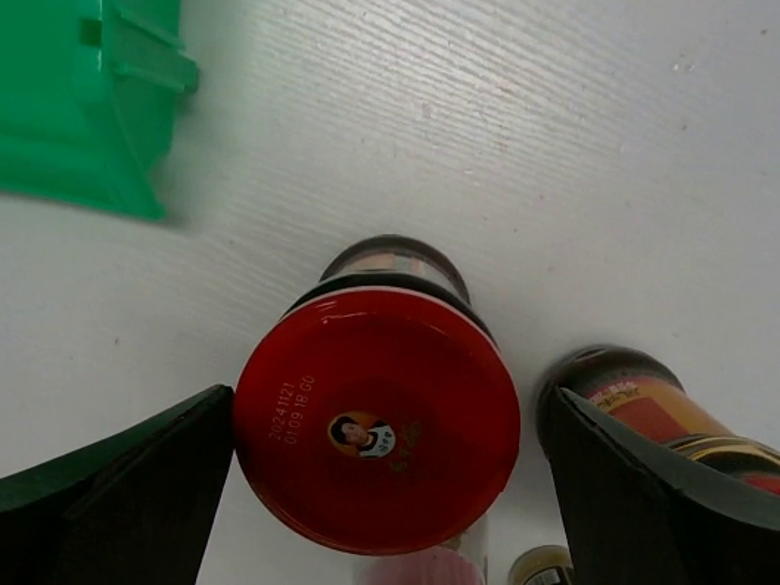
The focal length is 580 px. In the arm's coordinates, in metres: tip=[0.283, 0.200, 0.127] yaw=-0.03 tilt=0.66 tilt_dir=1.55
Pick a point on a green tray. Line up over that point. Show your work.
Green tray: pixel (19, 90)
Spot straight below the gripper: (390, 399)
Gap right in the picture ≈ -0.156 m
Gap up in the picture ≈ 0.092 m
Picture right, in the arm's axes = (cos(yaw), sin(yaw)) = (cos(-0.03), sin(-0.03)) = (1.000, -0.030)
Picture up, in the arm's axes = (-sin(yaw), cos(yaw)) = (0.030, 1.000)
Move = gap right × picture right + gap up × picture up = -0.156 × (1.000, -0.030) + 0.092 × (0.030, 1.000) = (-0.153, 0.097) m
Goal = tip + move = (0.283, 0.200) + (-0.153, 0.097) = (0.130, 0.297) m
Distance to move = √((-0.153)² + 0.097²) = 0.181 m
Already lined up (within 0.02 m)? 0.181 ≥ 0.02, so no
